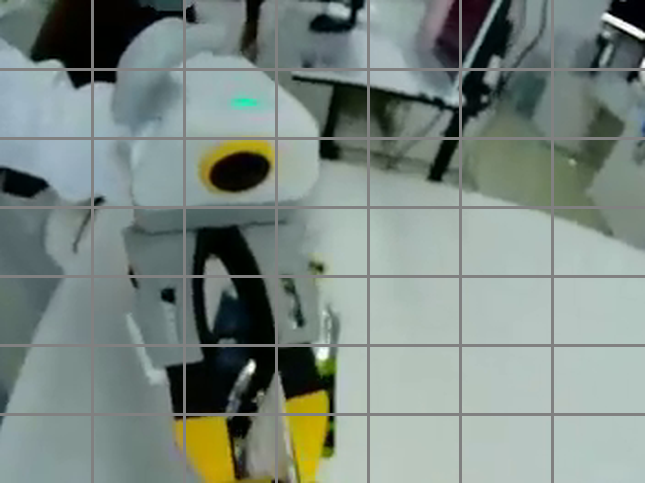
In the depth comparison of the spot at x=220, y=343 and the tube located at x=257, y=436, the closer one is the tube located at x=257, y=436.
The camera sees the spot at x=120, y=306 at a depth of 0.34 m.
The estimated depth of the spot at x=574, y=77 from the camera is 2.71 m.
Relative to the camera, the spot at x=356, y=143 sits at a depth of 1.90 m.
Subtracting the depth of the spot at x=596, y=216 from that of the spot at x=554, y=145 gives 0.80 m.
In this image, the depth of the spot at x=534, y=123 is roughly 3.25 m.
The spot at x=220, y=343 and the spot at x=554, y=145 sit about 3.76 m from each other.
